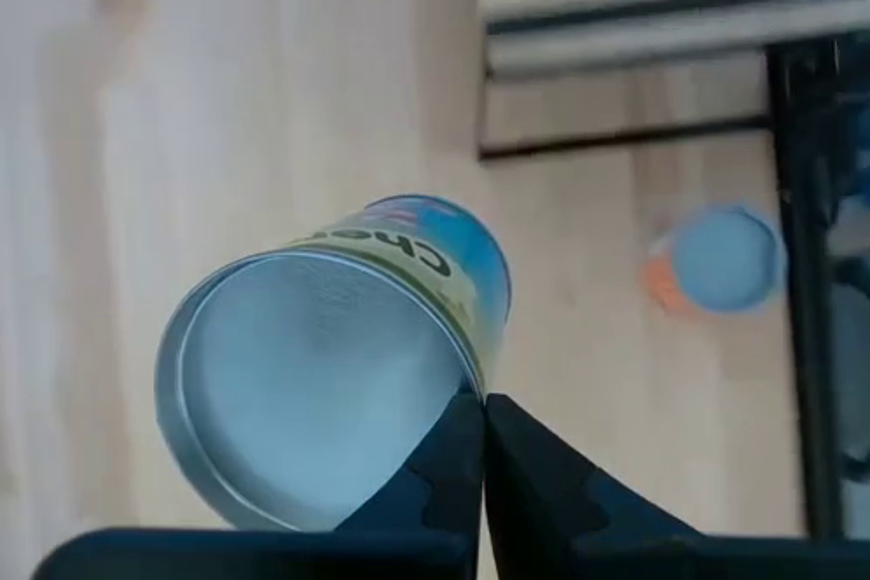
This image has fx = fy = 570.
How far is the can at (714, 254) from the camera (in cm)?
33.8
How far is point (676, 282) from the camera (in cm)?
33.6
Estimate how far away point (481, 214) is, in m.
0.40
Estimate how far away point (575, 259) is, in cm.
39.1
